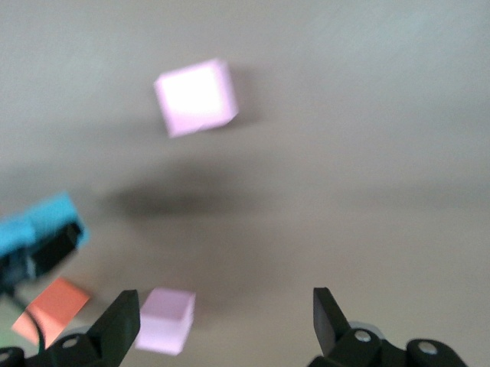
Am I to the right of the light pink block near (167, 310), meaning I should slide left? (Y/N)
Y.
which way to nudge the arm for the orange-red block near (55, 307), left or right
left
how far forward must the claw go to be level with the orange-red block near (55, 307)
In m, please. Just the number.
0.258
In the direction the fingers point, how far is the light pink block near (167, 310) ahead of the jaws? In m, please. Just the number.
0.241
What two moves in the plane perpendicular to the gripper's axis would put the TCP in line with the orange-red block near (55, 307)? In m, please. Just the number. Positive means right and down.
(-0.271, 0.154)
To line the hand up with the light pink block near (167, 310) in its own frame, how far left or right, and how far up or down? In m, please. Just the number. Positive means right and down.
(-0.100, 0.147)
